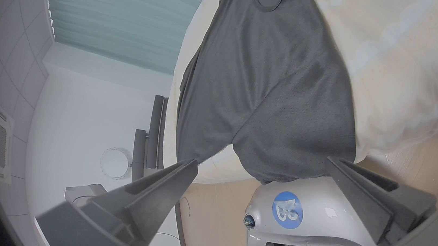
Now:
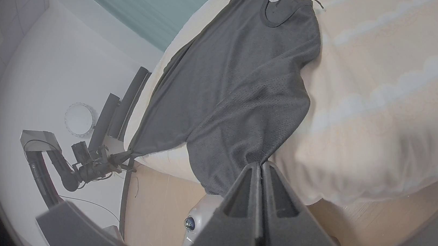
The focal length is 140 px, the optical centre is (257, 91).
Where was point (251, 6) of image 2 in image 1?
out of view
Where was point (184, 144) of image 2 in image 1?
[228, 146]
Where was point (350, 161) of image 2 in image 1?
[383, 101]
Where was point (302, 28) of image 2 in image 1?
[298, 2]
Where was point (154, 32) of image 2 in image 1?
[157, 59]
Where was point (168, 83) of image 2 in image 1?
[189, 97]
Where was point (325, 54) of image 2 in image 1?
[328, 17]
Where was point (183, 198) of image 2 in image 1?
[234, 201]
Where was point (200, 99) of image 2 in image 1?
[226, 99]
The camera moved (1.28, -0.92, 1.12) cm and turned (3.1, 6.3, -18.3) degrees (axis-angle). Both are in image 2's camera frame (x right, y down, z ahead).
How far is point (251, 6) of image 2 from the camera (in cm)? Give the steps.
Same point in image 1: out of view, so can't triangulate
Depth: about 31.2 cm
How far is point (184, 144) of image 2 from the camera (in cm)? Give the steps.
Same point in image 1: (228, 146)
Lens distortion: too large to triangulate
Depth: about 20.2 cm
